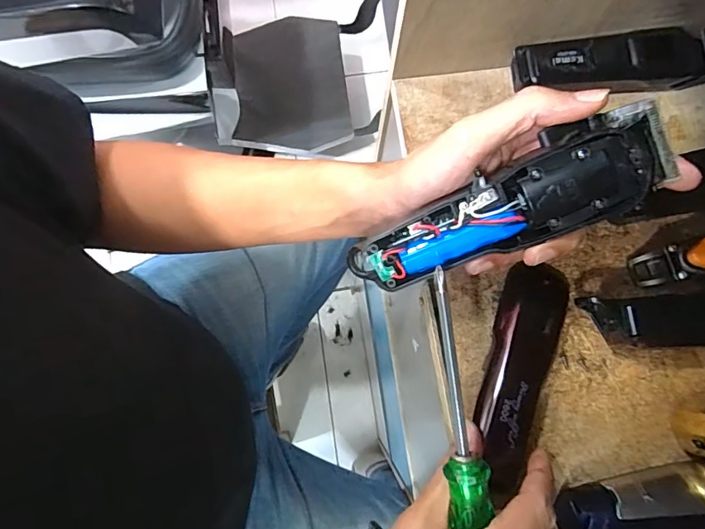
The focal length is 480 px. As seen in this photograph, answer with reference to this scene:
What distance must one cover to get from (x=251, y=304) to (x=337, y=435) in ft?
2.078

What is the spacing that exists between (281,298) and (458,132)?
43.8 cm

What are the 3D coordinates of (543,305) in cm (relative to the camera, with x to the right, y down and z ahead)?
(12.5, 2.7, 31.4)

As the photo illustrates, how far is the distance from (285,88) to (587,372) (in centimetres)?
98.8

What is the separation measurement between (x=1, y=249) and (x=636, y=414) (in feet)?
1.246

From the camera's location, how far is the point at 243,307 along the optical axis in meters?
0.603

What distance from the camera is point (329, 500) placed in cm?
59.0

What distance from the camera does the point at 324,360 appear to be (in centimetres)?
118.4

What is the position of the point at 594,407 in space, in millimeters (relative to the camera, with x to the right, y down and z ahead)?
(158, 94, 313)

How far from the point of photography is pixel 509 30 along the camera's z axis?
319mm

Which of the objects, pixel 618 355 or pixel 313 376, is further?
pixel 313 376

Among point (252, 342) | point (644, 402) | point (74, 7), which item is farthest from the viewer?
point (252, 342)

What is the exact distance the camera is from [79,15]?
0.484 m

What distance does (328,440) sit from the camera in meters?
1.124

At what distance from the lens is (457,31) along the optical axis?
314 millimetres

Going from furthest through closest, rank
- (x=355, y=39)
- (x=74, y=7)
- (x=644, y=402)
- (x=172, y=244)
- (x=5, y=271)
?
(x=355, y=39)
(x=74, y=7)
(x=172, y=244)
(x=644, y=402)
(x=5, y=271)

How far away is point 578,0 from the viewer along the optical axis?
298 mm

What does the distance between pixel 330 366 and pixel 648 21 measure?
982mm

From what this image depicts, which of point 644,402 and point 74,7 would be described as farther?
point 74,7

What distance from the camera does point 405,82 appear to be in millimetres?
355

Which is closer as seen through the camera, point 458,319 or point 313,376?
point 458,319

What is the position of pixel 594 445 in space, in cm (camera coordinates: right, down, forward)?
(15.5, 11.6, 30.7)

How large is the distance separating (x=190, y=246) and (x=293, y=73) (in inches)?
34.28
